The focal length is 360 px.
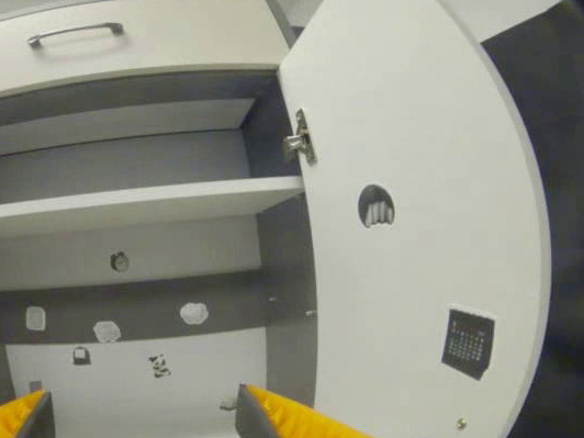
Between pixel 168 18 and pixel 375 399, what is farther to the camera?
pixel 168 18

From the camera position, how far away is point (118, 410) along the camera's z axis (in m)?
0.533

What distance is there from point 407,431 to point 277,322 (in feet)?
1.209

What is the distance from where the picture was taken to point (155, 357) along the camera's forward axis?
571 mm

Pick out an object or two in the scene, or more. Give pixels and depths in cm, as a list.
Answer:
- back panel (138, 334): 56.4 cm

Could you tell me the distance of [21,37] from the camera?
0.922 feet

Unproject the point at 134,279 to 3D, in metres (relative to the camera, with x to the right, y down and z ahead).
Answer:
(-0.273, 0.122, 0.570)

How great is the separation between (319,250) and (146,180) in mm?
367

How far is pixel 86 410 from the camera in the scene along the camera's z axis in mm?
508

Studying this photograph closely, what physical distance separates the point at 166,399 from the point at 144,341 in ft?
0.477

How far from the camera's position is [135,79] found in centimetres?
34.7

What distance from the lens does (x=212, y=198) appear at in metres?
0.387

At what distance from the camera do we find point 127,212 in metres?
0.400

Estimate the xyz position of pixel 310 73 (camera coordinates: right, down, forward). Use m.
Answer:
(0.031, -0.162, 0.333)

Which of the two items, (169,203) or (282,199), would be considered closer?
(169,203)

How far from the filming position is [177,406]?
0.578 m

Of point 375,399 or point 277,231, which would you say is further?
point 277,231

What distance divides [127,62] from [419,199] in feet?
1.080
